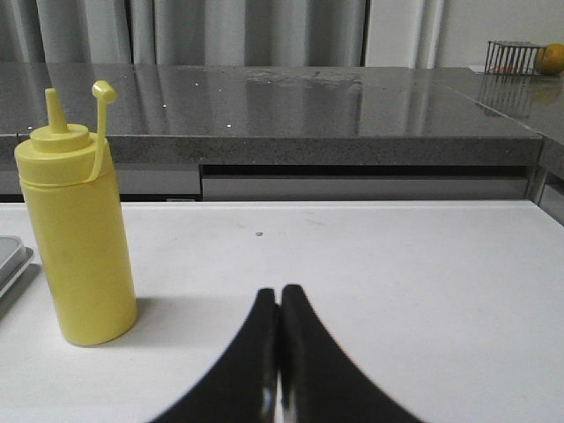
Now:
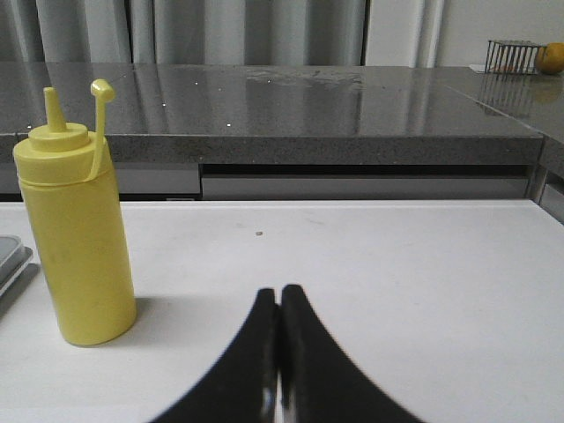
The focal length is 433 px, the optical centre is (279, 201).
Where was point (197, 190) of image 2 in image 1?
[198, 191]
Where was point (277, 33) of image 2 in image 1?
[277, 34]
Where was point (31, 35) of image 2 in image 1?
[31, 36]
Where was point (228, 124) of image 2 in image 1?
[228, 125]
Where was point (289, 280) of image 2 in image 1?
[289, 280]
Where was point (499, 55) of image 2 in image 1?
[498, 56]
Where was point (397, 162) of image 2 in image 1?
[397, 163]
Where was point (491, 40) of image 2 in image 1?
[490, 41]
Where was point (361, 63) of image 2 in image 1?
[361, 64]
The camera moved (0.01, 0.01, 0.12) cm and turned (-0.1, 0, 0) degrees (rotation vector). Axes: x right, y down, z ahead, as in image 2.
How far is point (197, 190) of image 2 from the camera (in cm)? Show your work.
Match in image 1: (198, 191)
Lens distortion: small
Without the rotation = (198, 191) rotated by (0.1, 0, 0) degrees = (198, 190)
Shift in x = 198 - 197 = 1 px, too small to triangulate
Depth ≈ 61.1 cm
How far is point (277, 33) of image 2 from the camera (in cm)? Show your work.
Match in image 1: (277, 34)
Lens distortion: small
Without the rotation = (277, 34) rotated by (0.1, 0, 0) degrees = (277, 33)
Shift in x = 277 - 277 = 0 px, too small to triangulate
Depth ≈ 115.1 cm
